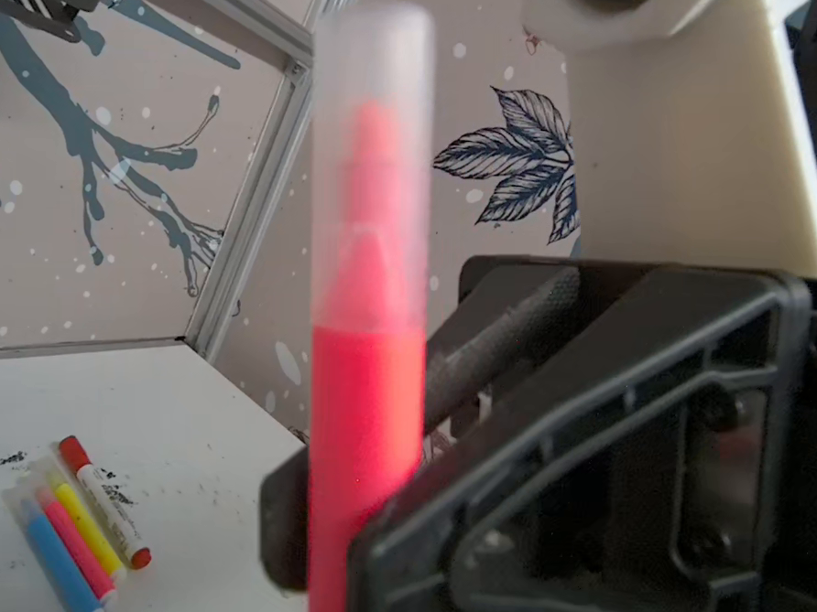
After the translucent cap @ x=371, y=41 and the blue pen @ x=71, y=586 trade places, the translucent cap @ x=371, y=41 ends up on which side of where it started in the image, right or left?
left
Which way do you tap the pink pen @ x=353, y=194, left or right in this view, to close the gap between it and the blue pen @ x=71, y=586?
left
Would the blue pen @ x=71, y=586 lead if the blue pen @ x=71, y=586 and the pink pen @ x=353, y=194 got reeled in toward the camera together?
no
